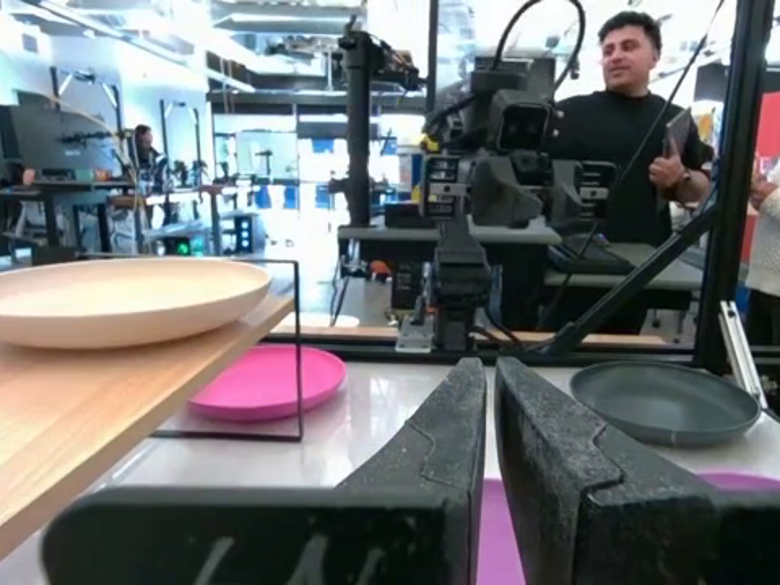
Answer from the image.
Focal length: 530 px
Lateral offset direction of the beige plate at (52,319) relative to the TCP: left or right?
Left
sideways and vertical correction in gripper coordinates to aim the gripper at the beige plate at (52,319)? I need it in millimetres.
Left: 229 mm, down: 56 mm
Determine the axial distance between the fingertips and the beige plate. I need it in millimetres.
About 173 mm
